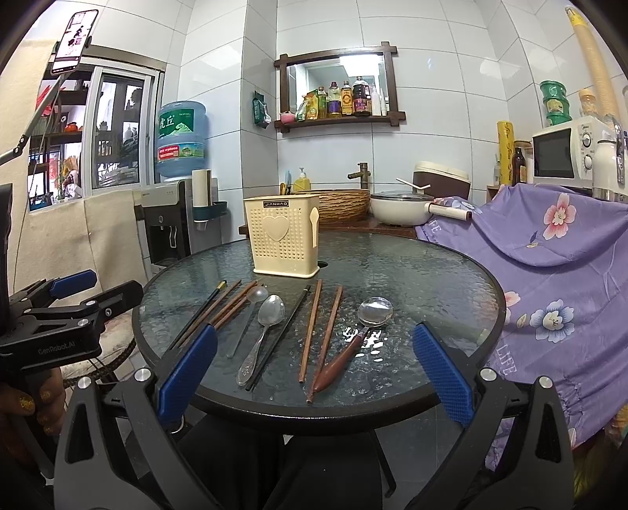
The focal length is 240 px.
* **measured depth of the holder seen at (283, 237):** 460 millimeters
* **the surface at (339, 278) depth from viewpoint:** 464 millimeters
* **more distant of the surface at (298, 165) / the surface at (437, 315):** the surface at (298, 165)
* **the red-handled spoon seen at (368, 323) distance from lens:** 294 millimeters
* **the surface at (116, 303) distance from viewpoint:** 113 millimeters
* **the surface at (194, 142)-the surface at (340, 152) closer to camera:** the surface at (194, 142)
